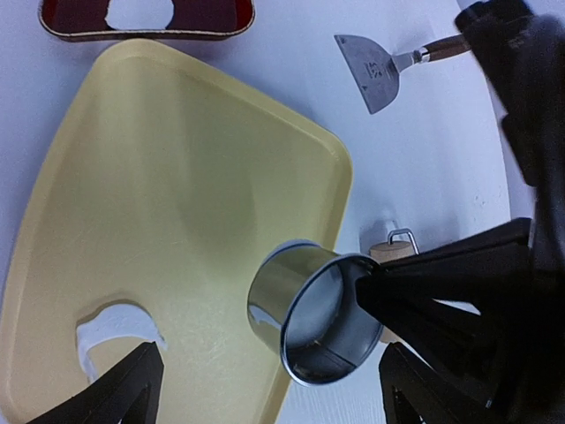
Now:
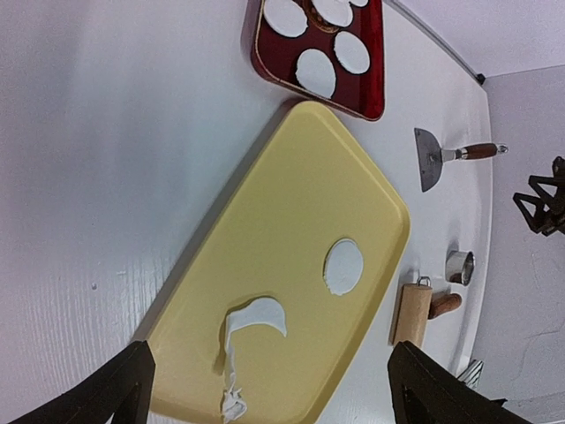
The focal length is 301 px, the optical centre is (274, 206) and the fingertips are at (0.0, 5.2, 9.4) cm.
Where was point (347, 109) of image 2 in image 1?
[194, 32]
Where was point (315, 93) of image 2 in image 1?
[137, 29]
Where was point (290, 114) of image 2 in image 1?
[93, 67]
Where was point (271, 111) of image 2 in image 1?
[83, 75]
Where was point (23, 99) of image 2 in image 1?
out of view
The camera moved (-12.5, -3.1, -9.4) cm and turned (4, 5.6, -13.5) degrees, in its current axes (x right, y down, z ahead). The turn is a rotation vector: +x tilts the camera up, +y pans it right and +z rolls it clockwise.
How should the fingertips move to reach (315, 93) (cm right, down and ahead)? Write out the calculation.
Same point in image 1: (137, 29)
Lens distortion: too large to triangulate
Depth ≈ 27.2 cm
Right of the camera ≈ 3.9 cm
Down from the camera ≈ -10.8 cm
Offset = (right, down, depth) − fingertips = (3.9, -10.8, 27.2) − (0.0, 5.2, 9.4) = (3.9, -16.0, 17.8) cm
Would the fingertips close on that exact spot? no
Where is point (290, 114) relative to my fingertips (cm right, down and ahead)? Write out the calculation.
Same point in image 1: (93, 67)
Lens distortion: too large to triangulate
Depth ≈ 25.0 cm
Right of the camera ≈ 1.4 cm
Down from the camera ≈ -7.9 cm
Offset = (right, down, depth) − fingertips = (1.4, -7.9, 25.0) − (0.0, 5.2, 9.4) = (1.4, -13.1, 15.6) cm
Would the fingertips close on that exact spot? no
